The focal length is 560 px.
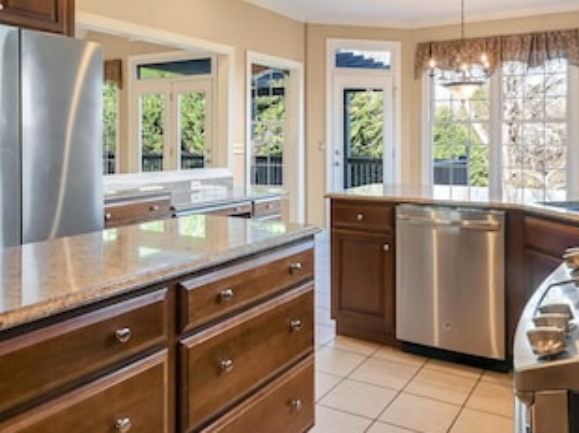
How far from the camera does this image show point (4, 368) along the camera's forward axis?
4.02 feet

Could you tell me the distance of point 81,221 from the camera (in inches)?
120

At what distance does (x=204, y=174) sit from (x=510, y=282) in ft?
9.69

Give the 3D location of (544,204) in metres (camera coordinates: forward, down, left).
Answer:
(2.82, -0.07, -1.30)

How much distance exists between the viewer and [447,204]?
298 cm

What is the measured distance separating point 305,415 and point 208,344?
73 centimetres

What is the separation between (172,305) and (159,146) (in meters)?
5.05

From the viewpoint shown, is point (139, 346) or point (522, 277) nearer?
point (139, 346)

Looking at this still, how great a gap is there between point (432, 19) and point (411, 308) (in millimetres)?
4225

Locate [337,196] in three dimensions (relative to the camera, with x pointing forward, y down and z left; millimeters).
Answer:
(3389, -134, -294)

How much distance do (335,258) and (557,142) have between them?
3.64 m

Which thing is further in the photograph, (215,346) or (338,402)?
(338,402)

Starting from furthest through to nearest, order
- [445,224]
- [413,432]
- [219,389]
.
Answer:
[445,224] > [413,432] > [219,389]

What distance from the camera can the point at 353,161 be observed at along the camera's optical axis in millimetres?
6913

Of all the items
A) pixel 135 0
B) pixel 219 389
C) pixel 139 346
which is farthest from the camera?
pixel 135 0

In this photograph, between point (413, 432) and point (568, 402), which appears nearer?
point (568, 402)

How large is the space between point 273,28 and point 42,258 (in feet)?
15.0

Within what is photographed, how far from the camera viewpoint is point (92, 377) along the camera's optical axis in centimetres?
142

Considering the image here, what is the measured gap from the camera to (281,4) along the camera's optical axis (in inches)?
222

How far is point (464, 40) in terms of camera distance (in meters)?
5.96

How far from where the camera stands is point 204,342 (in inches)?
68.2

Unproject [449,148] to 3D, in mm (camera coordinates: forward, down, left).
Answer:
(6535, -827, -1907)

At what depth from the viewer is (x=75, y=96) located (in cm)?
291
